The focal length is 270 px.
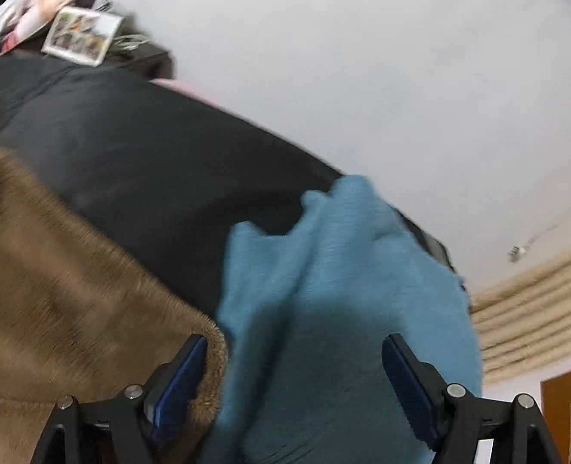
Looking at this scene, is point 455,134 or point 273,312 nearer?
point 273,312

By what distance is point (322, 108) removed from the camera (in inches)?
26.06

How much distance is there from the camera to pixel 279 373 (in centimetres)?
10.8

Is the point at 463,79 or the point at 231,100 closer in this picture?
the point at 463,79

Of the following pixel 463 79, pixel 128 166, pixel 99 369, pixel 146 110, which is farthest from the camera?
pixel 463 79

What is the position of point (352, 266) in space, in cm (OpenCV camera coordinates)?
(3.7, 1.9, 14.3)

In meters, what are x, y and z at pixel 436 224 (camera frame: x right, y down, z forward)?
(0.482, -0.037, 0.756)

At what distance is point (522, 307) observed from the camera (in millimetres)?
612

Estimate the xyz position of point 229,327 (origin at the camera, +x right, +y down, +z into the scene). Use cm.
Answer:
(-2.8, 4.6, 12.1)

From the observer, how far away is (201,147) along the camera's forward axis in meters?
0.219

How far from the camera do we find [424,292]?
17.7 centimetres

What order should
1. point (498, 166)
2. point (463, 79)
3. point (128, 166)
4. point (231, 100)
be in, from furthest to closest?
1. point (231, 100)
2. point (498, 166)
3. point (463, 79)
4. point (128, 166)

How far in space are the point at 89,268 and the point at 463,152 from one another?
0.787m

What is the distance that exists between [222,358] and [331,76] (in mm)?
685

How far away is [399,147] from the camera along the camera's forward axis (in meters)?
0.656

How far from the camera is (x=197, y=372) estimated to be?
0.282 ft

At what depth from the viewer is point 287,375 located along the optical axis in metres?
0.108

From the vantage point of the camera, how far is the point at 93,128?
171mm

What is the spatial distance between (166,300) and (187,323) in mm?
15

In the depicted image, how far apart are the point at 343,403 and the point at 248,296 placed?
0.071 m

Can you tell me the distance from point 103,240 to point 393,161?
727mm

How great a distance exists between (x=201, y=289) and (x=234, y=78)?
0.719 m

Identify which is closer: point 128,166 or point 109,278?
point 109,278
